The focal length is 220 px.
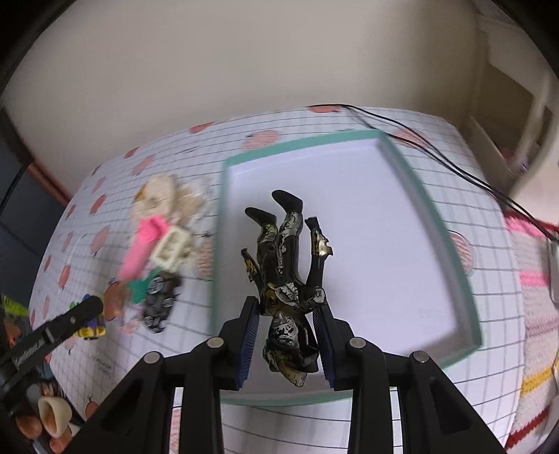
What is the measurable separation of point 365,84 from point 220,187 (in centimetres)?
37.1

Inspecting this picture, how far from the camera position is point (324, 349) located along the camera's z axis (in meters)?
0.09

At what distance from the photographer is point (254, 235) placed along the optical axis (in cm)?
23.6

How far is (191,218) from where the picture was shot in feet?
0.86

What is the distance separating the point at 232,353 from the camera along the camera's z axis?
0.07 metres

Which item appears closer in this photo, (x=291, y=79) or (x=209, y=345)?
(x=209, y=345)

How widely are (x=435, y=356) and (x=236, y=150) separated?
0.39 m

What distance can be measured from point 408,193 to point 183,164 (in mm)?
380

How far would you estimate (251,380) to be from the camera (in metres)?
0.16

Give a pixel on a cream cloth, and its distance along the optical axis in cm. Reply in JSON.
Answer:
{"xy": [164, 199], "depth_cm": 23.9}

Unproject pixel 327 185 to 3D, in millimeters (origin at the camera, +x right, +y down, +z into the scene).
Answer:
(53, -73, 249)

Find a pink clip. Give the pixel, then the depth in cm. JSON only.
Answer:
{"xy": [143, 248], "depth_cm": 21.7}

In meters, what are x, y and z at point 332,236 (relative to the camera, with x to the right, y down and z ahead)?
(0.050, -0.010, 0.215)

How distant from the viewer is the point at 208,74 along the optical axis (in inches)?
14.06

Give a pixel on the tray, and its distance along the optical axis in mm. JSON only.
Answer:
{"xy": [412, 174], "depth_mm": 203}

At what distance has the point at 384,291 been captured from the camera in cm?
17.6

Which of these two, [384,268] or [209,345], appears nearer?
[209,345]

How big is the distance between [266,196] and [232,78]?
0.34 metres

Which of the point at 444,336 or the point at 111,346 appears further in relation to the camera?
the point at 111,346

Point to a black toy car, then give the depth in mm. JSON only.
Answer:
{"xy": [161, 304], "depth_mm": 199}

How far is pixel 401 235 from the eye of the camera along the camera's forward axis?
0.20 m

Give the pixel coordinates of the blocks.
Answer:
(89,326)
